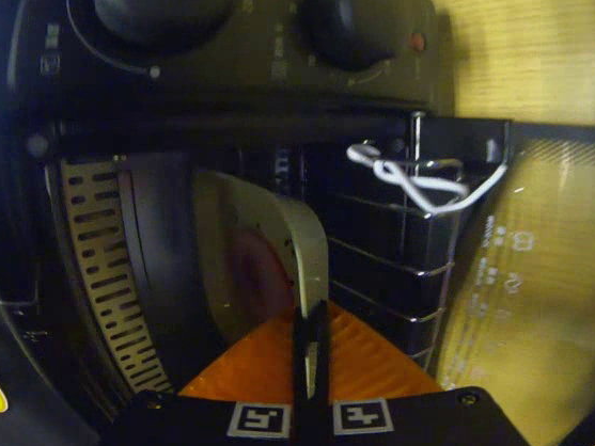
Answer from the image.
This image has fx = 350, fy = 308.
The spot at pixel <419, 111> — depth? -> I'd estimate 12.7 cm.
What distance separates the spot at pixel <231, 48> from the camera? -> 7.7 cm, roughly.
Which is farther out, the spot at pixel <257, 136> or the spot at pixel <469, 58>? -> The spot at pixel <469, 58> sits farther back.
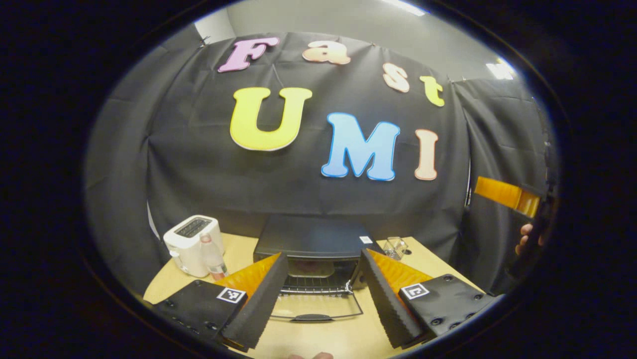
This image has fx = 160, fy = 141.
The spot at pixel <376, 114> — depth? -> I'd estimate 68.3 cm.
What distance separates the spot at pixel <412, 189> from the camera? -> 73.3 cm, roughly.
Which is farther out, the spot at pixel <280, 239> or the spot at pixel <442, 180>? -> The spot at pixel <442, 180> sits farther back.
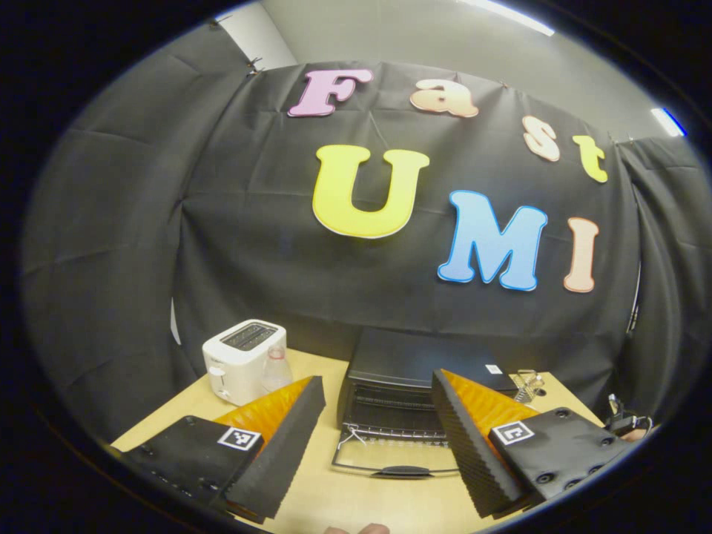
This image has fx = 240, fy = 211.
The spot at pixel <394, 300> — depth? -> I'd estimate 70.4 cm.
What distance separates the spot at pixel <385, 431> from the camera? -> 38.4 cm, roughly.
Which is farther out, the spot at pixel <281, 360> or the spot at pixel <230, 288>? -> The spot at pixel <230, 288> sits farther back.
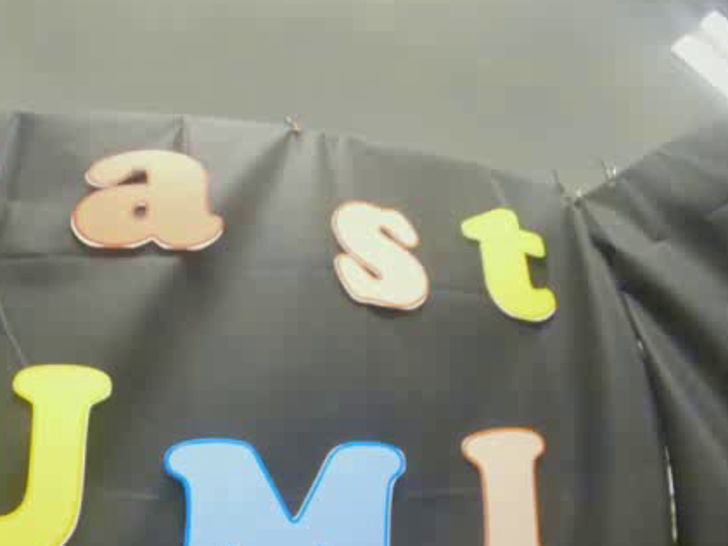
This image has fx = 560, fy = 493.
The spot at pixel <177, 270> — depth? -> I'd estimate 90.7 cm.
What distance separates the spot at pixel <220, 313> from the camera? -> 88.4 cm, roughly.
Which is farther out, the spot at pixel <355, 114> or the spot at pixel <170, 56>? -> The spot at pixel <355, 114> sits farther back.
